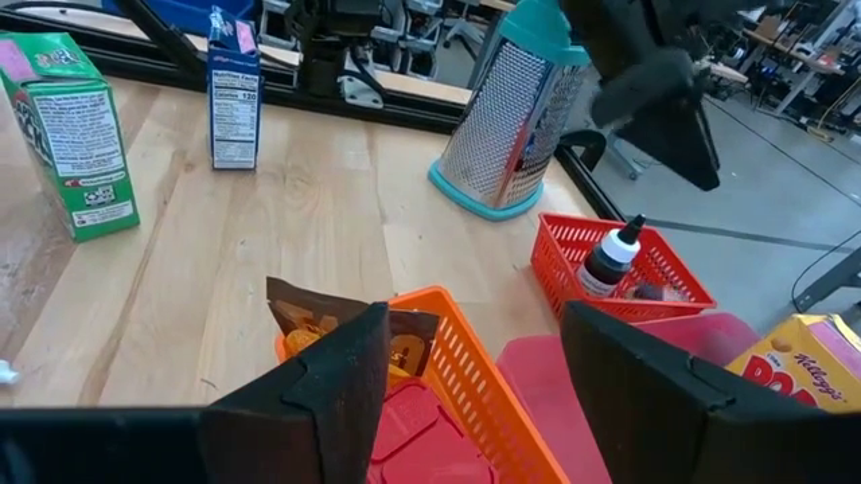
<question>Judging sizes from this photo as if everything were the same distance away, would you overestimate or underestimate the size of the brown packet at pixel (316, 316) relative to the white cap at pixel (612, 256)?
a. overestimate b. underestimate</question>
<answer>a</answer>
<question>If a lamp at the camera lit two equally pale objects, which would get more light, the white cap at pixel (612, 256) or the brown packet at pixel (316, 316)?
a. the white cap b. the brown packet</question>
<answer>b</answer>
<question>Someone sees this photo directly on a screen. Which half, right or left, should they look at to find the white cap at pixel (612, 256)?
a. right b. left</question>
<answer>a</answer>
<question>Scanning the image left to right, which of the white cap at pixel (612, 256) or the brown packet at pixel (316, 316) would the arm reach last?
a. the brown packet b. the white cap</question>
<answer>b</answer>
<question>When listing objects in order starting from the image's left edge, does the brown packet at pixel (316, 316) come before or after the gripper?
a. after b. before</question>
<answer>b</answer>
